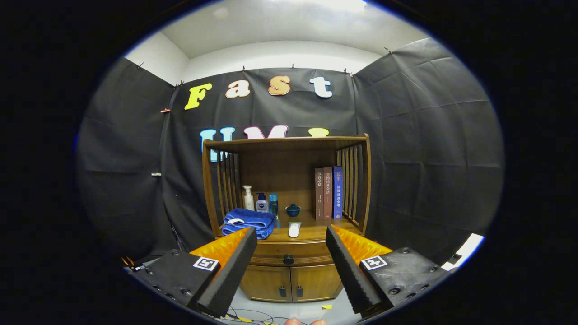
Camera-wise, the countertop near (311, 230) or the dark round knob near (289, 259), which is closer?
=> dark round knob
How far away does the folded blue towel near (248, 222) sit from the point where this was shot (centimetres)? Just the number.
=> 48.3
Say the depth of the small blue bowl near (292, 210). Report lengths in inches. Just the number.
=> 26.1
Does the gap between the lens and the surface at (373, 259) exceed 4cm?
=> Yes
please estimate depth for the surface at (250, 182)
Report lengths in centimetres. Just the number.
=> 77.4
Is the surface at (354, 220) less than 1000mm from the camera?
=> Yes
